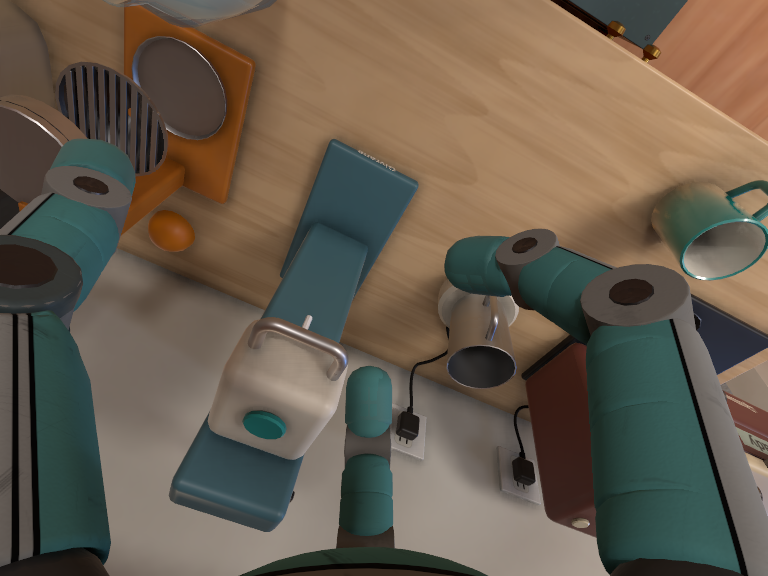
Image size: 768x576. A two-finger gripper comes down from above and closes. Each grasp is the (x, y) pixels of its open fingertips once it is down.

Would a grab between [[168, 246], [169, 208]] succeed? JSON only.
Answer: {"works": true}

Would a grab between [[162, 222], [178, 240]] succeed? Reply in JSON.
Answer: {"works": false, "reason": "too_narrow"}

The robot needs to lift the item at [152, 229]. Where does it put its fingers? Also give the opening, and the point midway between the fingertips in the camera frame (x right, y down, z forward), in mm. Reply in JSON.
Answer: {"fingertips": [[152, 208], [187, 252]], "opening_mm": 86, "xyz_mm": [-347, -92, 639]}

